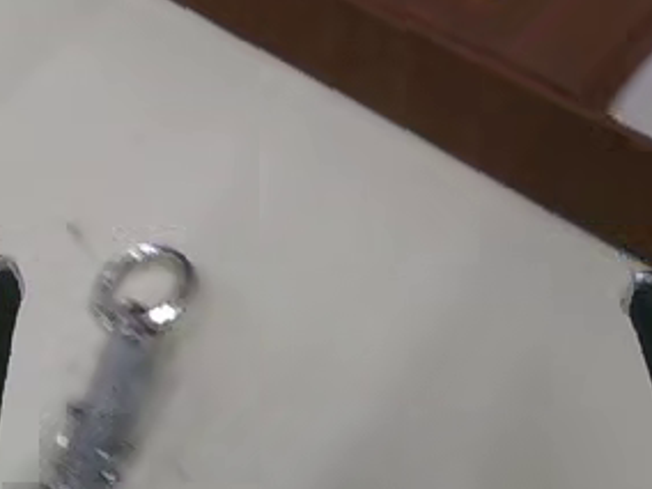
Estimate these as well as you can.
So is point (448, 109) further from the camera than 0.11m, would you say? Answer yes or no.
Yes
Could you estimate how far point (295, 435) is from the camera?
0.157m
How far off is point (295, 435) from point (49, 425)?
0.044m
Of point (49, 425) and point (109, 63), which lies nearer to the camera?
Point (49, 425)
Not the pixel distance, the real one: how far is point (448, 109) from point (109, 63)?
0.085m
